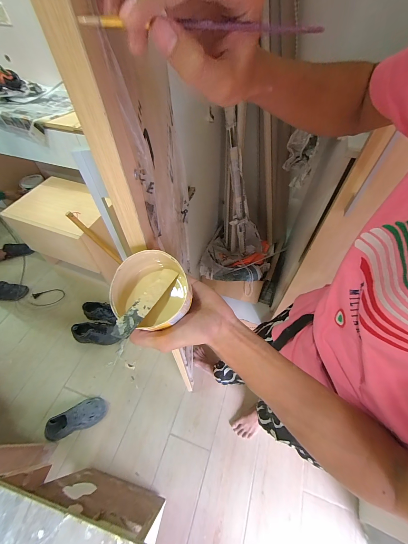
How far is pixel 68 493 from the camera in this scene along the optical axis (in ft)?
2.343

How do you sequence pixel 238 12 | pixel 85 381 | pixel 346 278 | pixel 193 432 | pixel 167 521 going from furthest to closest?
1. pixel 85 381
2. pixel 193 432
3. pixel 167 521
4. pixel 346 278
5. pixel 238 12

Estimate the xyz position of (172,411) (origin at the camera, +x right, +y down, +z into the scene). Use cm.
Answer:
(-15.4, 68.0, 111.6)

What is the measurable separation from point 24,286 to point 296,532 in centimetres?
201.5

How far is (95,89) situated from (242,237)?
1.078 meters

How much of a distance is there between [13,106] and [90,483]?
1756 mm

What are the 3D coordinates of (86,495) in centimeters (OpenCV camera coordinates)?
(-38.0, 72.1, 73.8)

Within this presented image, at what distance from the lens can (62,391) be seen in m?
1.168

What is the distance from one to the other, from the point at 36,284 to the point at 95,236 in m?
0.811

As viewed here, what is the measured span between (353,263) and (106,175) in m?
0.330

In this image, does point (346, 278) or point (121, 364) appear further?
point (121, 364)

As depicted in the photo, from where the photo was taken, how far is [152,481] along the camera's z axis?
0.941m

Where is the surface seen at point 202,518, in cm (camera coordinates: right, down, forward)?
(-0.5, 95.3, 88.4)

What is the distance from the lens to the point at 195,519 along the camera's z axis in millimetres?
885

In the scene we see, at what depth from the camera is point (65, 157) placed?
1.258m

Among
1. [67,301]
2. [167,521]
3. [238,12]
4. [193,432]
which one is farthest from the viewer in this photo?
[67,301]

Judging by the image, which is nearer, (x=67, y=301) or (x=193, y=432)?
(x=193, y=432)

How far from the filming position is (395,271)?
25.7 centimetres

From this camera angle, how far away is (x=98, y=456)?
1.024 metres

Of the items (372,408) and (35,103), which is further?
(35,103)

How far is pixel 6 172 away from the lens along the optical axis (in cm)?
180.1

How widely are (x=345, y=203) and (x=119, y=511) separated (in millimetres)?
1099

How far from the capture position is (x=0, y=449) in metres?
0.744
